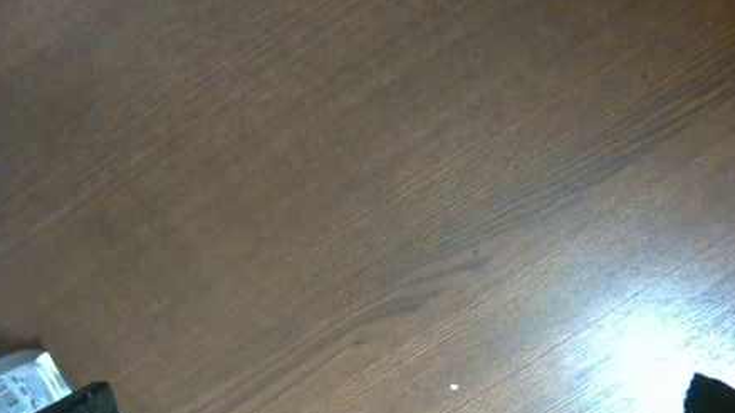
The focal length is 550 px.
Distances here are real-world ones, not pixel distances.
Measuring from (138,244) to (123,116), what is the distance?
84mm

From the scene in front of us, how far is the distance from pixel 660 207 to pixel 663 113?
0.063m

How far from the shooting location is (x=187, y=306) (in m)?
0.360

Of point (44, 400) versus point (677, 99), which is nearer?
point (44, 400)

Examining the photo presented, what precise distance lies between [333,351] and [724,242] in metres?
0.274

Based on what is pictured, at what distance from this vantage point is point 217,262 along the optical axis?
36.0 centimetres

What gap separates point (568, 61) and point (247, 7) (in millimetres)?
214

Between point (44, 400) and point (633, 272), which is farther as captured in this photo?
point (633, 272)

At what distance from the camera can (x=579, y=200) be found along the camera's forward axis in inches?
14.15

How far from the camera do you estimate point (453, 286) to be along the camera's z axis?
36.0cm

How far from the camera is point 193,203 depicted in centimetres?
35.9

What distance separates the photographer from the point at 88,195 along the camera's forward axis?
35.9 centimetres

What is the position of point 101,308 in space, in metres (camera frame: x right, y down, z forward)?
(-0.175, 0.067, 0.360)

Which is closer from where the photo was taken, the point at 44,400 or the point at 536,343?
the point at 44,400

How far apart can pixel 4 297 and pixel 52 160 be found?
9.6 cm

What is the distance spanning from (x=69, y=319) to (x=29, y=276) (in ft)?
0.127

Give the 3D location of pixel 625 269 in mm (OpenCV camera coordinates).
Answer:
(173, 42, 360)

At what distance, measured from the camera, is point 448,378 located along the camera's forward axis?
1.185 feet

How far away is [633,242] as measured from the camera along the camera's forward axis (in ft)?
1.180

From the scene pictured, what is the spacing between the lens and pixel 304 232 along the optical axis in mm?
360

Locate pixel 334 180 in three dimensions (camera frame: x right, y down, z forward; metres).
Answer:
(-0.021, -0.017, 0.359)
